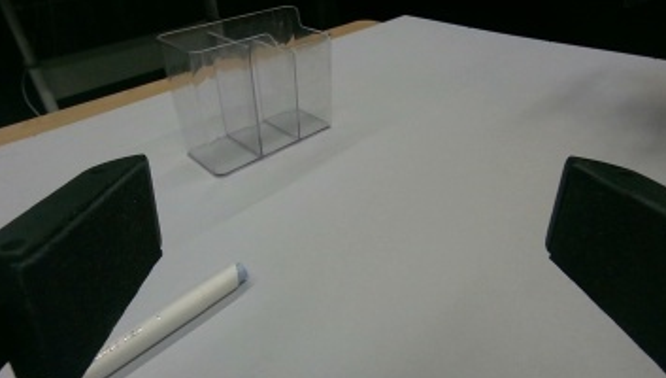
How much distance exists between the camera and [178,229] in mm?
284

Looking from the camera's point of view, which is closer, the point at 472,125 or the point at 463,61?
the point at 472,125

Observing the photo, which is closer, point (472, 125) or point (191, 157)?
point (191, 157)

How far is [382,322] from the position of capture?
0.22 metres

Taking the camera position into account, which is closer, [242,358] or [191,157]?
[242,358]

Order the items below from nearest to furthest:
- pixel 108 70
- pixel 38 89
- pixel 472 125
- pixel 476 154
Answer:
pixel 476 154 < pixel 472 125 < pixel 38 89 < pixel 108 70

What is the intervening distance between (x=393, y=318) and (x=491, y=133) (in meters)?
0.23

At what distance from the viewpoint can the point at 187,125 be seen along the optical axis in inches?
12.96

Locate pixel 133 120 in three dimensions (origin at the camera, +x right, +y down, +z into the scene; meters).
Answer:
(-0.213, -0.073, 0.430)

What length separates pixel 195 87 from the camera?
0.956 ft

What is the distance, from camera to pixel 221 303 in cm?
23.2

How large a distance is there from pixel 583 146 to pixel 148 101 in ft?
1.47

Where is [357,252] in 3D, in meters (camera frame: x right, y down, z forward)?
(0.016, 0.040, 0.262)

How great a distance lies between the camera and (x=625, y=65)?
1.667 ft

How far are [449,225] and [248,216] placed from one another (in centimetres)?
14.2

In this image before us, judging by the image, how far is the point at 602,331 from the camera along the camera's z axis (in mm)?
211

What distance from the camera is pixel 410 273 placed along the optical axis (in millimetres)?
247

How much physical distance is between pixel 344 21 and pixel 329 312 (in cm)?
156.5

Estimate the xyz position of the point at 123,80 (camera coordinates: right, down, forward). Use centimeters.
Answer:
(-92.2, -47.8, 177.3)

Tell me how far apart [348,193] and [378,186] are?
26mm

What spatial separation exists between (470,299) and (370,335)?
0.06 m

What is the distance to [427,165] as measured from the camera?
13.44 inches

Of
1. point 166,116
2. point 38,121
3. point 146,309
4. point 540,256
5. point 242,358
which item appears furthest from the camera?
point 38,121
